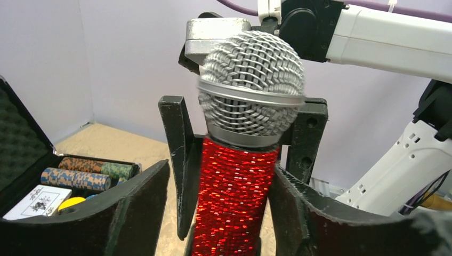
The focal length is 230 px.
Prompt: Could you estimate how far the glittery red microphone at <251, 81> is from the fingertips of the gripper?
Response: 70 mm

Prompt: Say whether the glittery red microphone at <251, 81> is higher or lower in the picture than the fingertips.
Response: higher

